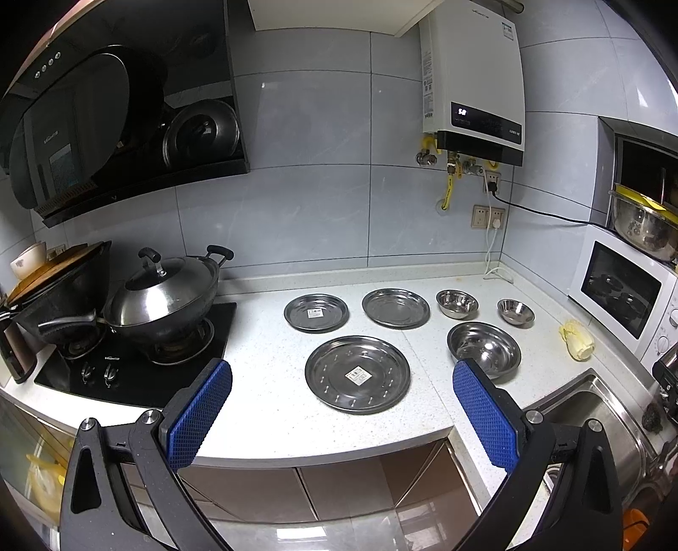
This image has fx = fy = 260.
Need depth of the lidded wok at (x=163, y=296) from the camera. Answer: 17.6 in from the camera.
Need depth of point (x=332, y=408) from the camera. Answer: 17.9 in from the camera.
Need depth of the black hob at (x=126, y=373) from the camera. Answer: 17.2 in from the camera.
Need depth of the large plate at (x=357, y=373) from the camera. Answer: 21.0 in from the camera.
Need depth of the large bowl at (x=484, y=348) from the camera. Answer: 22.2 in from the camera.
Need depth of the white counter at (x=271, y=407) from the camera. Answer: 17.6 in from the camera.
